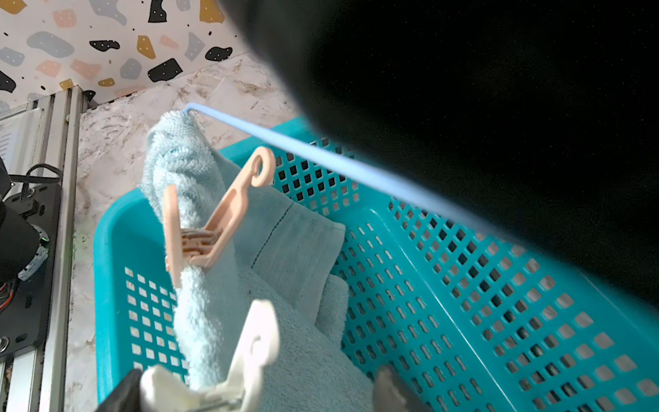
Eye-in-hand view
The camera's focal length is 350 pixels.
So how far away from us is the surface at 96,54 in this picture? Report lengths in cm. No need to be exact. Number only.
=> 49
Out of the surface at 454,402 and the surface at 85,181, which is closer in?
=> surface at 454,402
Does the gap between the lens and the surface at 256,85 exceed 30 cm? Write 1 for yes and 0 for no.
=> 1
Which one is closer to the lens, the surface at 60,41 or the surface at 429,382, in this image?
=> surface at 429,382
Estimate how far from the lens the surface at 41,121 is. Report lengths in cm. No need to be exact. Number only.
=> 46
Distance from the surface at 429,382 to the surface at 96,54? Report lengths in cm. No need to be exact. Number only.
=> 60
